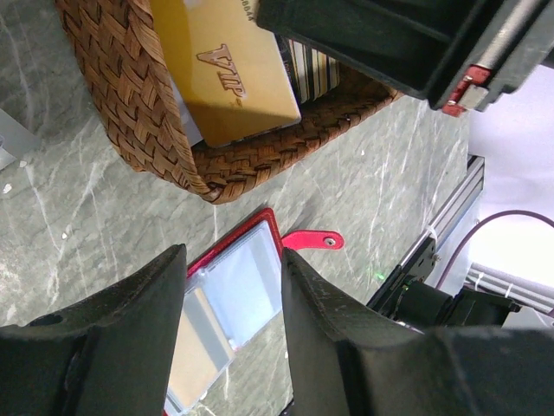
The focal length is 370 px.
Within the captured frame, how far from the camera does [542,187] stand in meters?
0.617

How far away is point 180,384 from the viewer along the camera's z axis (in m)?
0.262

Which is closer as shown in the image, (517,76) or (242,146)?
(517,76)

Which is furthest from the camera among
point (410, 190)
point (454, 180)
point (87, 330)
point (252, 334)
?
point (454, 180)

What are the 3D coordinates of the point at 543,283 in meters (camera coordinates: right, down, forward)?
(0.502, 0.144, 0.740)

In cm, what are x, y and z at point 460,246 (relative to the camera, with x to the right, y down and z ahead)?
(29.7, 6.3, 63.1)

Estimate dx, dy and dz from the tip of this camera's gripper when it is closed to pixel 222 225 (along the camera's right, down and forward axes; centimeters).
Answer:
(-2.3, -0.5, 12.2)

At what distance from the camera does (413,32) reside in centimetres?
14.9

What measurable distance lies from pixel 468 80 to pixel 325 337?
12.1 cm

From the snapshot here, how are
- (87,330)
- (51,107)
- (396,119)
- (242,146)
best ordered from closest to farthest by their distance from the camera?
(87,330)
(51,107)
(242,146)
(396,119)

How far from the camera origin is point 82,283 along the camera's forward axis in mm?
204

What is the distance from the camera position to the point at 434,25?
145 mm

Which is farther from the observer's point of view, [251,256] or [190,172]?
[251,256]

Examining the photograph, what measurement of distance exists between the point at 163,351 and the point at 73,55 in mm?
143

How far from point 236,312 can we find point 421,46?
8.72 inches

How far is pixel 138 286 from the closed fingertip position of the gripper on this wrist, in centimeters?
5.6

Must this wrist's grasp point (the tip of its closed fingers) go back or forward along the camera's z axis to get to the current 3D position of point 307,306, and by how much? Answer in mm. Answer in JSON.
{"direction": "back", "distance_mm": 60}

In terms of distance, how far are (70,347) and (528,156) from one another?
2.270 ft

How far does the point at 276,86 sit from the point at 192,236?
11.7 centimetres

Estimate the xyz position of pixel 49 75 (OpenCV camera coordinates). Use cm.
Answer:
(-10.5, -6.1, 16.4)

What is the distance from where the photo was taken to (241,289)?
0.950ft

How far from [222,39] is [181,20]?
0.069 feet

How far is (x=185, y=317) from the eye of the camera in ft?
0.818

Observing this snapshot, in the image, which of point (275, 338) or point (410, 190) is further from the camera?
point (410, 190)

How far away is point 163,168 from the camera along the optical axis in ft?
0.535

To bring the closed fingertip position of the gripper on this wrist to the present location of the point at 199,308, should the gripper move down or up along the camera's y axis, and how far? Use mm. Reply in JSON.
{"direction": "down", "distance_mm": 52}

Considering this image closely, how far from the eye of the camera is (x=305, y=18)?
161mm
